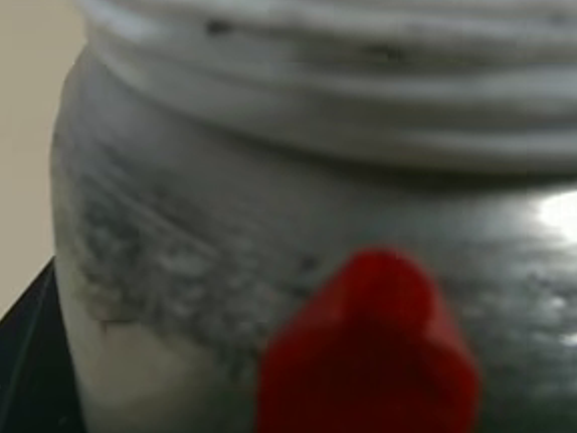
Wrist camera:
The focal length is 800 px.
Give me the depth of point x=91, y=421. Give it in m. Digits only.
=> 0.062
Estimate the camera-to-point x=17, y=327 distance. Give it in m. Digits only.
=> 0.070
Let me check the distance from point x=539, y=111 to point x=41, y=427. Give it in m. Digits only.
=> 0.046
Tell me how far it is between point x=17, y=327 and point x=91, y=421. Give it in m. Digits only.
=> 0.013
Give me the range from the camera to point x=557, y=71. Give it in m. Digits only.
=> 0.063
